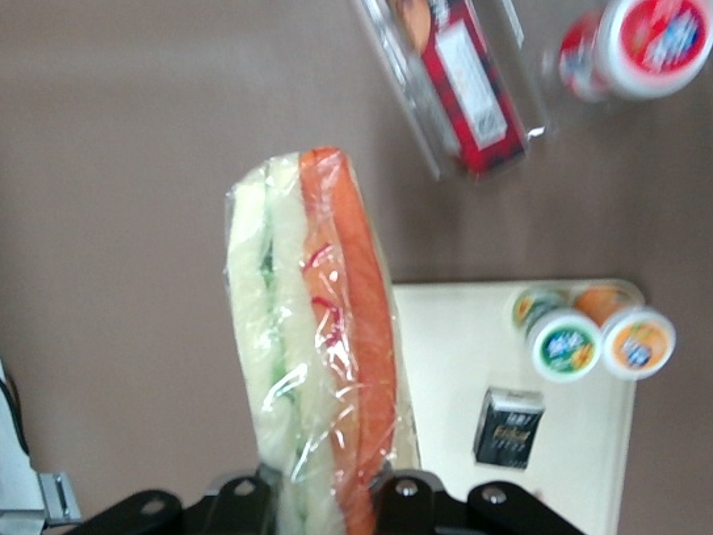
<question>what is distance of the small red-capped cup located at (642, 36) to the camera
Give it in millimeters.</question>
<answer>257 millimeters</answer>
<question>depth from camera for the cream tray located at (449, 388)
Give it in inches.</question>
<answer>19.9 inches</answer>
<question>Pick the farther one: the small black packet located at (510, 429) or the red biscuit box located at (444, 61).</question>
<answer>The small black packet</answer>
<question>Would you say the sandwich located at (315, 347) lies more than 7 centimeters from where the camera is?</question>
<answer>Yes</answer>
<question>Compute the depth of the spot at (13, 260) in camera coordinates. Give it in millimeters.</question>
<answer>496 millimeters</answer>
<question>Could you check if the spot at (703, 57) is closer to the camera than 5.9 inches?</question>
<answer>No</answer>
